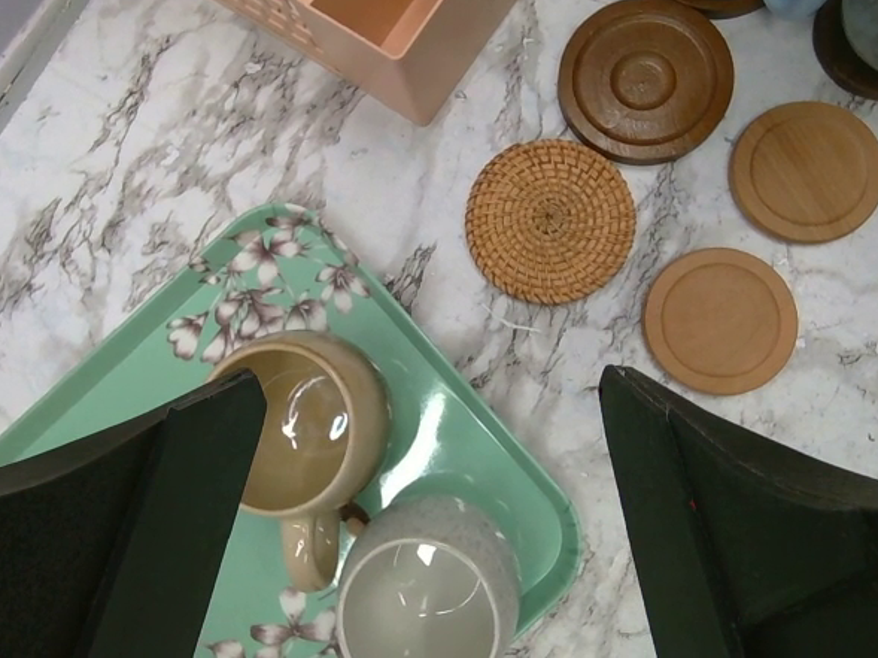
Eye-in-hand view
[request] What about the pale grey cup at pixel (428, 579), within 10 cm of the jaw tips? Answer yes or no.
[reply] No.
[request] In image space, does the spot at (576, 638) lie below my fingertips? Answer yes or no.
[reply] Yes.
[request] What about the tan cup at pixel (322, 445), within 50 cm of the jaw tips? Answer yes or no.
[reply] Yes.
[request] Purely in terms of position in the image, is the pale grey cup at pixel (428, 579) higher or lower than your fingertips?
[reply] Lower.
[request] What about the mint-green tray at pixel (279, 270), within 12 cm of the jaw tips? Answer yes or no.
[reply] No.
